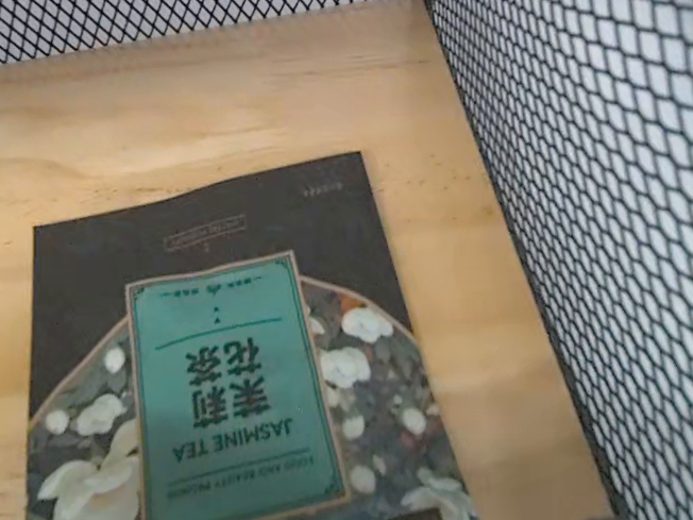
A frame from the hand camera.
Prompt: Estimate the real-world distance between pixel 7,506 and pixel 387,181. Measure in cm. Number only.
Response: 11.3

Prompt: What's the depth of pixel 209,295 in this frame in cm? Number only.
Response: 17.0

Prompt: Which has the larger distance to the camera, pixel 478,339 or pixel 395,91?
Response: pixel 395,91

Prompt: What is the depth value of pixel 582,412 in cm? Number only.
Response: 16.6

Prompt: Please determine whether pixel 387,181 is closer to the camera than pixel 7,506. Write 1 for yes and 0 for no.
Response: 0

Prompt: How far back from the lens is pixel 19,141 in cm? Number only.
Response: 19.0

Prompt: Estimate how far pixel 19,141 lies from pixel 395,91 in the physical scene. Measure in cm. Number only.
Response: 10.9

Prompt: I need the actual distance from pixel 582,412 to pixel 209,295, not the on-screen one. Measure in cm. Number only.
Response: 8.2

